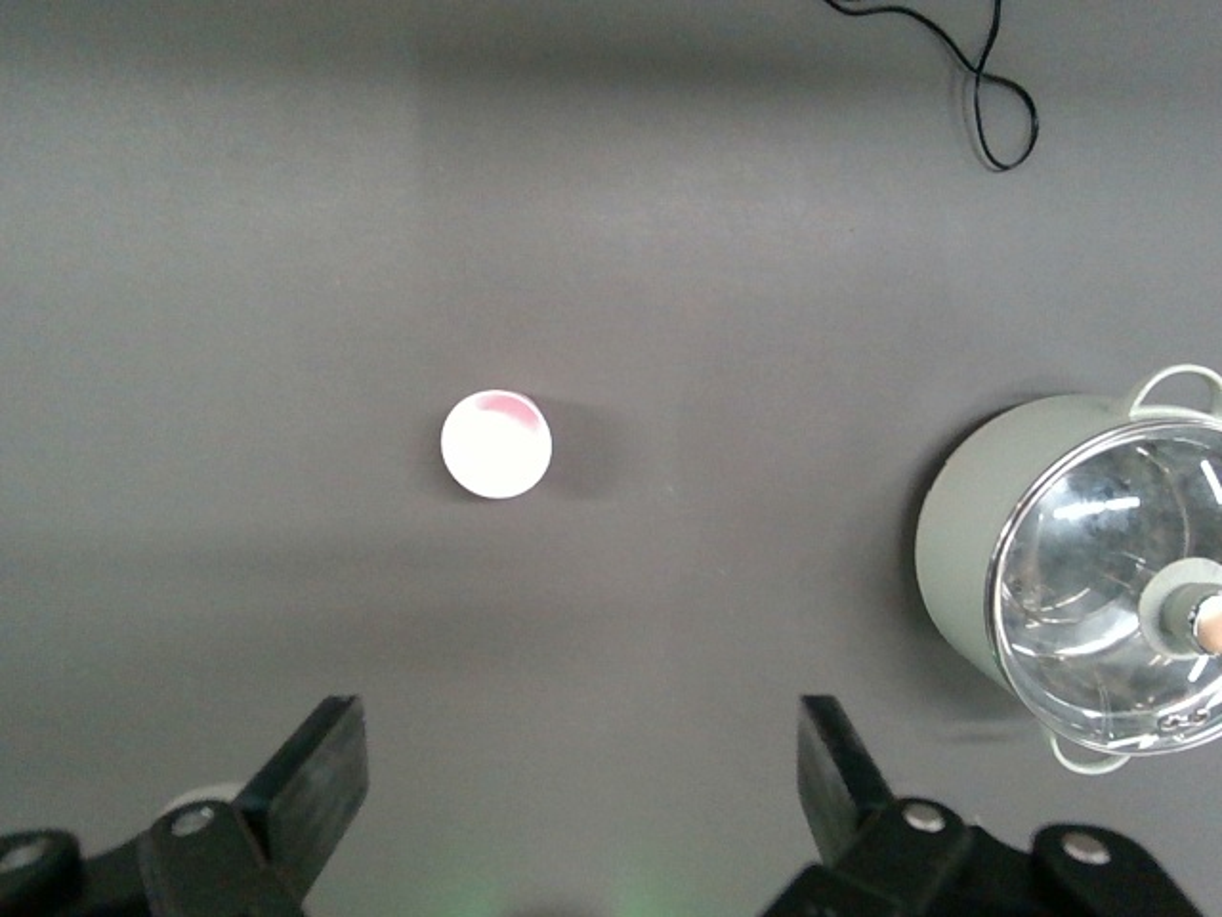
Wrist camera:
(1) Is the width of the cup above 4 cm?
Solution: yes
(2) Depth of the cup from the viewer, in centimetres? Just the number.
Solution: 53.3
